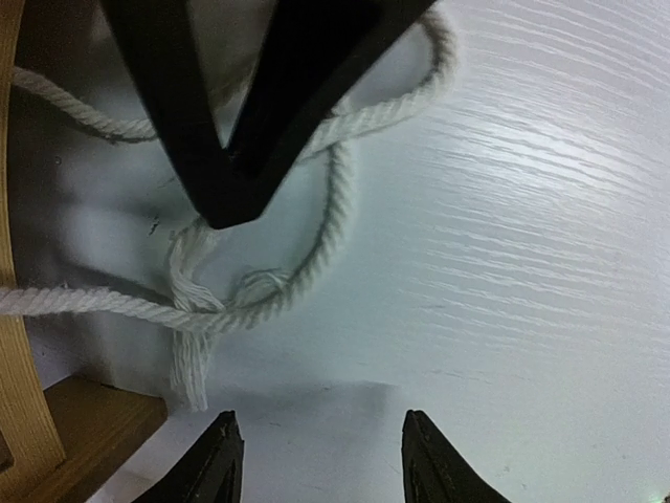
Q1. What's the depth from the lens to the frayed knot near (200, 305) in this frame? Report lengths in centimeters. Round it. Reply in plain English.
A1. 12 centimeters, roughly.

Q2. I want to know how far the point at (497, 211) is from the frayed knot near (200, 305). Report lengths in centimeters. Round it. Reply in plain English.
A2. They're about 10 centimeters apart.

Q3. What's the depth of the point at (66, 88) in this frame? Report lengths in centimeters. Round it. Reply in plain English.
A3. Roughly 11 centimeters.

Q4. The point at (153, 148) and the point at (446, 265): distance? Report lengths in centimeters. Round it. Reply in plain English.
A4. The distance is about 10 centimeters.

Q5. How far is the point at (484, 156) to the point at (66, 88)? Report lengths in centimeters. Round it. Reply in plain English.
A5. Approximately 16 centimeters.

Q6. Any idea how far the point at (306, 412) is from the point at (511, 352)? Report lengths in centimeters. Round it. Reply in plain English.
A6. I get 7 centimeters.

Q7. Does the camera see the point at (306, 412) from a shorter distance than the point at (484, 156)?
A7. nope

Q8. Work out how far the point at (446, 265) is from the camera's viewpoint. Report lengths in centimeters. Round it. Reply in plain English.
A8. Looks like 10 centimeters.

